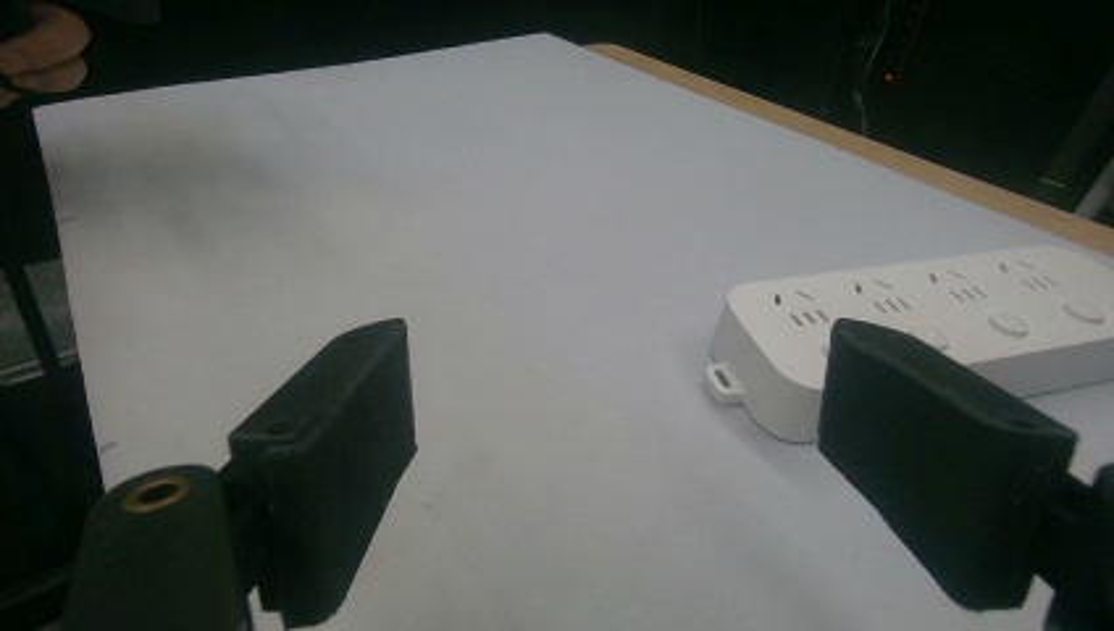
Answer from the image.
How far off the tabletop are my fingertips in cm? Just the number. 10.1
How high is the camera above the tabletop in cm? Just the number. 17.8
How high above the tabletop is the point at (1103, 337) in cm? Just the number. 3.0
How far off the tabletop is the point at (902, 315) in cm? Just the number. 3.1
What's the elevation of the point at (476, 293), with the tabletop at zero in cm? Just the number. 0.0
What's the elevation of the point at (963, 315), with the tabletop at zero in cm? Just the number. 3.1
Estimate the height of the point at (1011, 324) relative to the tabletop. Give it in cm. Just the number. 3.2
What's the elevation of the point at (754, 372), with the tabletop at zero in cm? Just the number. 2.1
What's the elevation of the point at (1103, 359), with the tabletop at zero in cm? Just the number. 1.8
